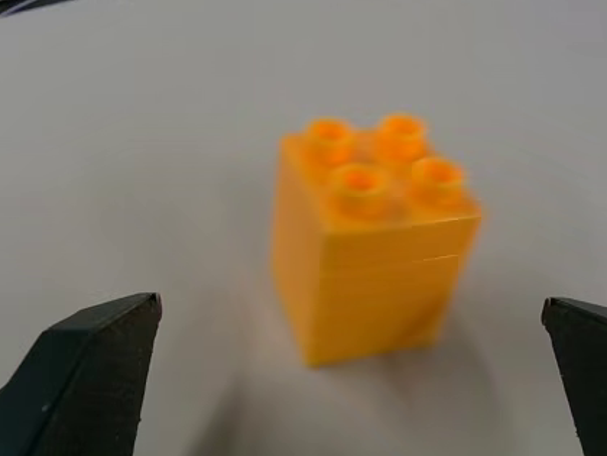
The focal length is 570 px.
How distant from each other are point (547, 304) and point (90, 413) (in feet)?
0.248

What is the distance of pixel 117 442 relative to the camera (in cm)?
7.9

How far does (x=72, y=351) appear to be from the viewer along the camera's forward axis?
2.71 inches

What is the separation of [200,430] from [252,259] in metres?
0.048

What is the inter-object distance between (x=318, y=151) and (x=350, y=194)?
0.66 inches

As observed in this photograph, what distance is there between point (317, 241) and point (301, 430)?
39 millimetres

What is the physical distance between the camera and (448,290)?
0.119 meters

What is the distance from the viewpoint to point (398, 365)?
0.414 feet

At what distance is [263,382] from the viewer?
0.121 metres

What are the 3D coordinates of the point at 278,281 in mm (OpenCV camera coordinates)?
(-6, 13, 137)

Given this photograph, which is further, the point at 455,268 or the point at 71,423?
the point at 455,268

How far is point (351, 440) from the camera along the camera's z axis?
11.1 centimetres

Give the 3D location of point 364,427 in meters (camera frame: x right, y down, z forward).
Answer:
(0.013, 0.041, 0.114)

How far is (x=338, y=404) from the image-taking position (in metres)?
0.118

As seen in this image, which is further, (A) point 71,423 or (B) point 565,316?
(B) point 565,316

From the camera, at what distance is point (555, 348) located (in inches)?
3.72

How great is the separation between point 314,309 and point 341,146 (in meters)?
0.033

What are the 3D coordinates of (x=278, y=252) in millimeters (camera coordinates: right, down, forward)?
(-6, 6, 136)

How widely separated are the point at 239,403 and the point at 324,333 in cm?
2.3

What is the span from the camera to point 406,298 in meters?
0.118
